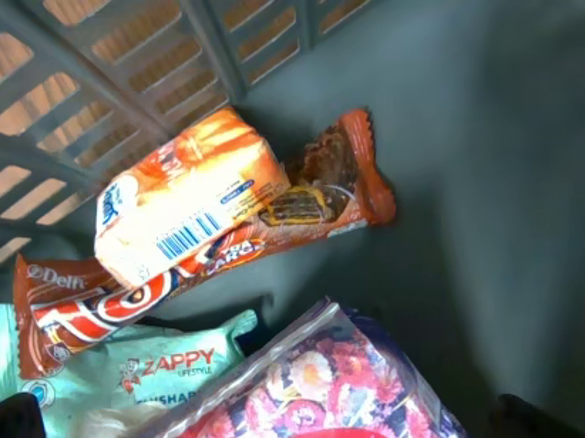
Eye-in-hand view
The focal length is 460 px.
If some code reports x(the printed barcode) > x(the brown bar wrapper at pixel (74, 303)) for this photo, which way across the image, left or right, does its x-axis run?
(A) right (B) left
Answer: (A) right
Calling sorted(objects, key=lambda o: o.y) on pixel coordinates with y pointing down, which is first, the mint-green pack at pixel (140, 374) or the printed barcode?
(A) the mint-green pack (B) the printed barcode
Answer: (B) the printed barcode
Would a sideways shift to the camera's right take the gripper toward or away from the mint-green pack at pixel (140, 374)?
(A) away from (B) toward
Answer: (A) away from
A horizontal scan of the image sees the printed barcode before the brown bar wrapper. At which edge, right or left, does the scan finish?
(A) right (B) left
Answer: (B) left
